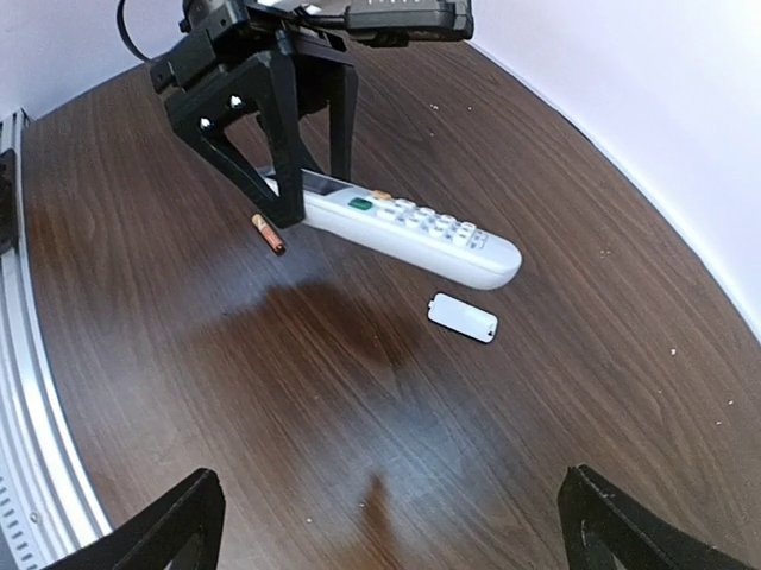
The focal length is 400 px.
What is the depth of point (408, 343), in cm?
33.9
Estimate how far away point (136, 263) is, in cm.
34.5
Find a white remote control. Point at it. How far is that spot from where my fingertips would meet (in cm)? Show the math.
Where the fingertips would meet: pixel (392, 498), depth ≈ 9.2 cm
White remote control: pixel (406, 230), depth ≈ 17.6 cm
Ahead = object depth - fingertip depth = 17.6 - 9.2 = 8.4 cm
Right of the fingertips ≈ 0.7 cm
Down from the fingertips ≈ -7.7 cm
Total distance = √(ahead² + right² + down²) = √(8.4² + 0.7² + (-7.7)²) = 11.4 cm
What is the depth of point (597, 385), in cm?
33.8
